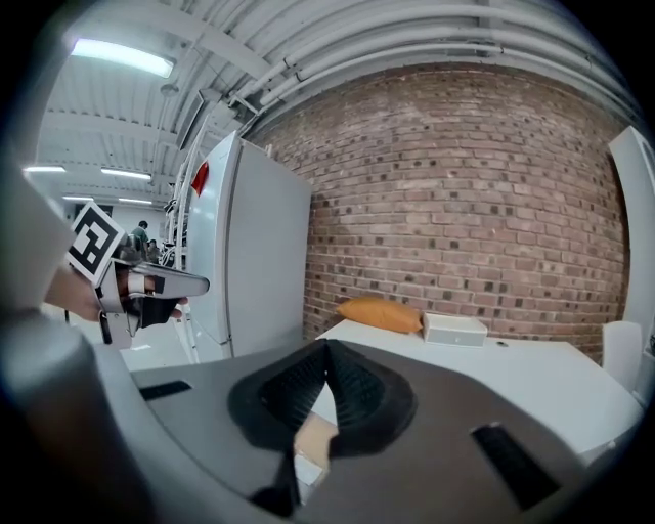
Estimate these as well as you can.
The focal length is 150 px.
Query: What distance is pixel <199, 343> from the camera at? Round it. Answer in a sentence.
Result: Pixel <199, 343> lies at roughly 67 centimetres from the camera.
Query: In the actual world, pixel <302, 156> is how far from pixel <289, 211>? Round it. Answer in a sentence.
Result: The vector from pixel <302, 156> to pixel <289, 211> has a length of 63 centimetres.
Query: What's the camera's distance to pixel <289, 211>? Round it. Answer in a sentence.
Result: The camera sees pixel <289, 211> at a depth of 77 centimetres.
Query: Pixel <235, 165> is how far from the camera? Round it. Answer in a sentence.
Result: The camera sees pixel <235, 165> at a depth of 48 centimetres.
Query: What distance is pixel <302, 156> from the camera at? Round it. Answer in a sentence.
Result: Measured from the camera, pixel <302, 156> is 105 centimetres away.
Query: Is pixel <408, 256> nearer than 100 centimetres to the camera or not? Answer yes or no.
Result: yes
